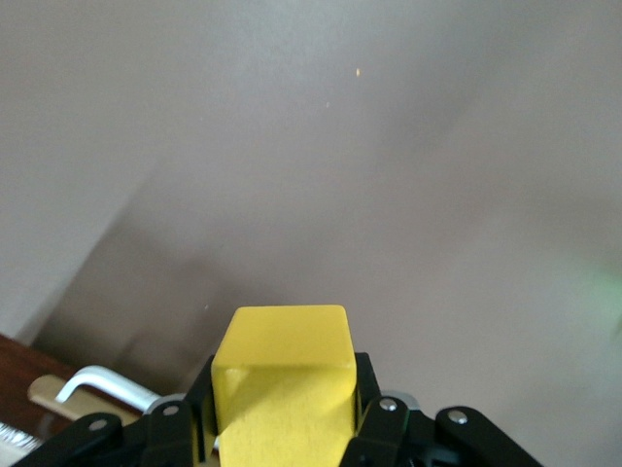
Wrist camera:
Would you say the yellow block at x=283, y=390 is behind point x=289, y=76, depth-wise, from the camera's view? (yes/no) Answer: No.
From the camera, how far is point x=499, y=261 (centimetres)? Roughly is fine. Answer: It's about 47 centimetres away.
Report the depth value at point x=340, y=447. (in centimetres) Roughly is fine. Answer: About 13 centimetres.
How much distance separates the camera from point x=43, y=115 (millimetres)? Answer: Somewhere near 369 millimetres.
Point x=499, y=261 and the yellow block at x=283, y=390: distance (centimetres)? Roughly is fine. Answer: Roughly 41 centimetres in a straight line.
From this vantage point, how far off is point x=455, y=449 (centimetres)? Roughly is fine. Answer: Estimated at 10 centimetres.
